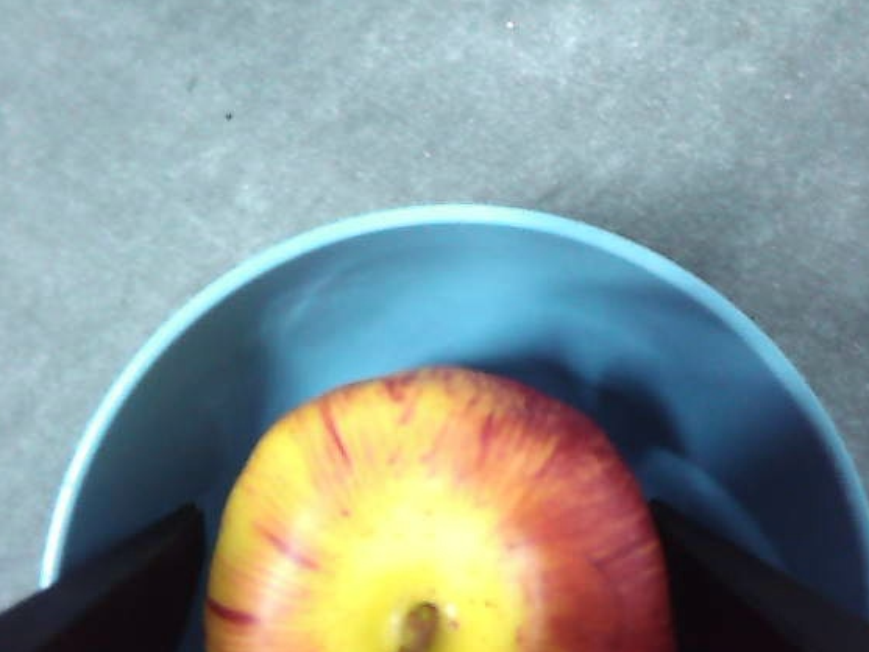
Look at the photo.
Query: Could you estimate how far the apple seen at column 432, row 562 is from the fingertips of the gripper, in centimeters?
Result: 3.0 cm
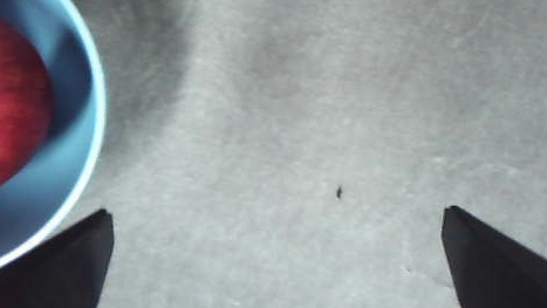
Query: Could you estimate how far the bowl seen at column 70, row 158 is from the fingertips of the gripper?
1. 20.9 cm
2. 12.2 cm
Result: 2.
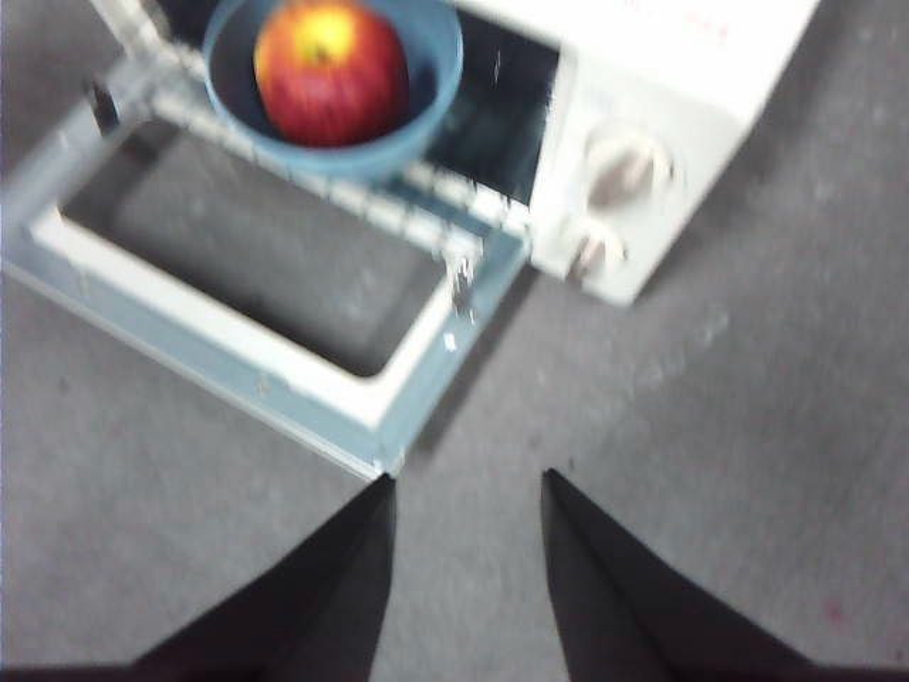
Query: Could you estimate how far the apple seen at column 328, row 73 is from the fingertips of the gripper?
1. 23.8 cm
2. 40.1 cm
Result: 1.
